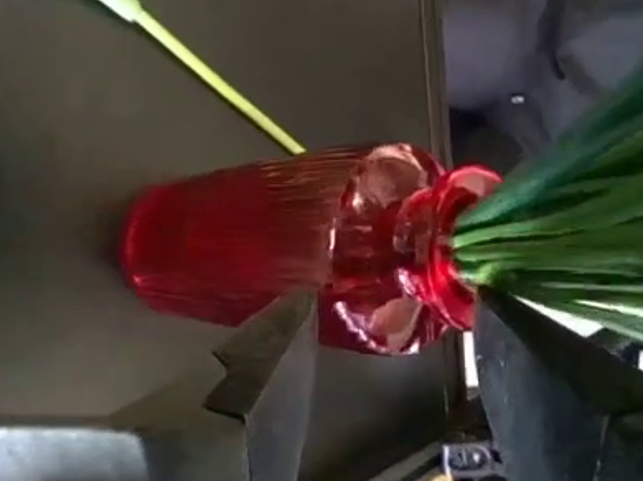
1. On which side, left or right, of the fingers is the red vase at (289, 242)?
I'm going with left.
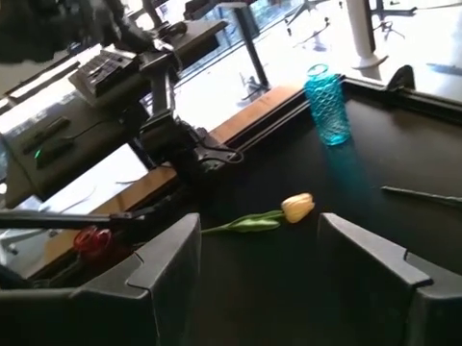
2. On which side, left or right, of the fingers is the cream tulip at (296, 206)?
I'm going with right.
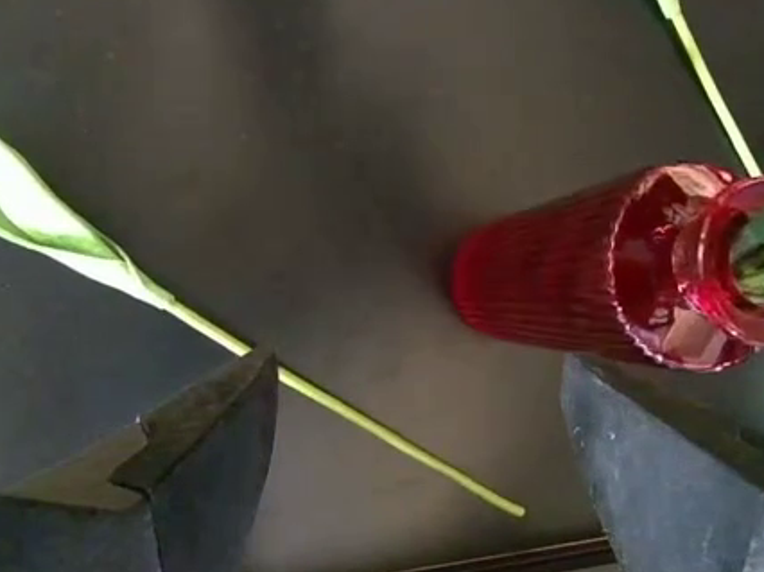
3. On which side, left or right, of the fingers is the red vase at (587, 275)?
I'm going with right.
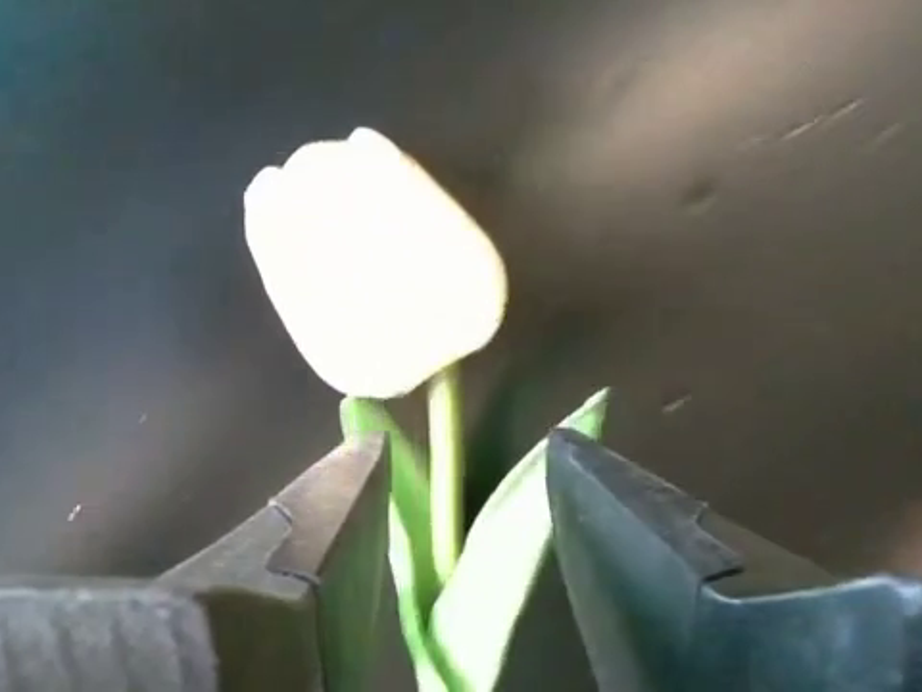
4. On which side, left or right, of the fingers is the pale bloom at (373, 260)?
I'm going with left.
